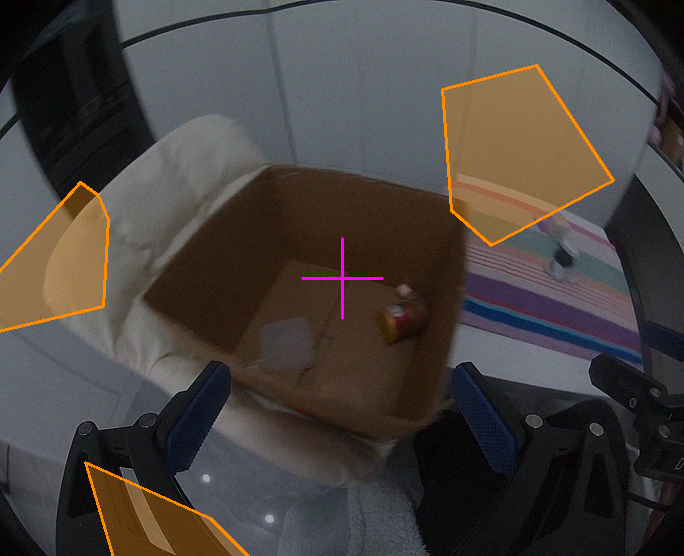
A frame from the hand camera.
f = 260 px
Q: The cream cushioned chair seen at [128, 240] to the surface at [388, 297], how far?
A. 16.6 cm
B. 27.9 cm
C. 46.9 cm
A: C.
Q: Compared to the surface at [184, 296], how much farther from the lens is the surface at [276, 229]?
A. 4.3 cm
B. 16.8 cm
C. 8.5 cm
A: B.
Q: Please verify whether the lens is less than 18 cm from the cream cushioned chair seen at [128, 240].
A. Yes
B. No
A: B.
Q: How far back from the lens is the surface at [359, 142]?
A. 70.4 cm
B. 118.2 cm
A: B.
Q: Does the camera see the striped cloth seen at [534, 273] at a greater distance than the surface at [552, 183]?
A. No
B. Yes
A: A.
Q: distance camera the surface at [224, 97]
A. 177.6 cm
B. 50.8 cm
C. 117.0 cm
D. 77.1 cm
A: D.
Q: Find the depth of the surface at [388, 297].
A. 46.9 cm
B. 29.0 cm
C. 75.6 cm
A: A.
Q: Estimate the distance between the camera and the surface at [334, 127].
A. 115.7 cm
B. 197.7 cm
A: A.
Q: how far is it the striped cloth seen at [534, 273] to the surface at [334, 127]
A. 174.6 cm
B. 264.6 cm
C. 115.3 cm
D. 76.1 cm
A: C.
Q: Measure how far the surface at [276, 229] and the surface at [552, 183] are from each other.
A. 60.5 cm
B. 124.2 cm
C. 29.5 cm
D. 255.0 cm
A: B.
